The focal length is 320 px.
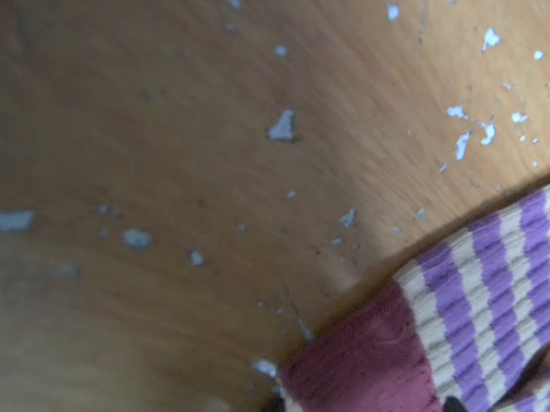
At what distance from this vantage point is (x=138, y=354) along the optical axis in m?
0.081

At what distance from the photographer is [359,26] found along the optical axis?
77 millimetres

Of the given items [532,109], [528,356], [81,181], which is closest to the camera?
[81,181]

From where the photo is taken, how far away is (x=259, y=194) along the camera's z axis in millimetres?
80

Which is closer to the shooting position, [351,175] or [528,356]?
[351,175]

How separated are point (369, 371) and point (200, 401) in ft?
0.160

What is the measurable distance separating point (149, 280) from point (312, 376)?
51mm

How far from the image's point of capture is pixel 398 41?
80mm

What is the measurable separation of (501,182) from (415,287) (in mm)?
47

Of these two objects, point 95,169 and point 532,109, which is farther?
point 532,109

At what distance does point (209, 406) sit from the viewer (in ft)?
0.287

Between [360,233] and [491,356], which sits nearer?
[360,233]

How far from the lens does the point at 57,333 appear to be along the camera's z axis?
0.250 ft

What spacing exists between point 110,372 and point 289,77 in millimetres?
73

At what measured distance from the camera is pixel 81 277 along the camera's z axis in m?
0.075

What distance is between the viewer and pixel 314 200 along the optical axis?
0.273 feet

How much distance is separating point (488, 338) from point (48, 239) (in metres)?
0.135

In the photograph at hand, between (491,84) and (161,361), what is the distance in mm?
116

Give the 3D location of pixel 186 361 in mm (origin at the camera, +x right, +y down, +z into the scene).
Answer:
(-20, 36, 83)

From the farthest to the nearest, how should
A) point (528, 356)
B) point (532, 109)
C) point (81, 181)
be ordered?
point (528, 356)
point (532, 109)
point (81, 181)

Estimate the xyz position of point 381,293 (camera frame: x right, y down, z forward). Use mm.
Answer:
(33, 25, 93)

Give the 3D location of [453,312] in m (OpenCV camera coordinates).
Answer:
(0.063, 0.035, 0.101)

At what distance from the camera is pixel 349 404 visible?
9.5 cm
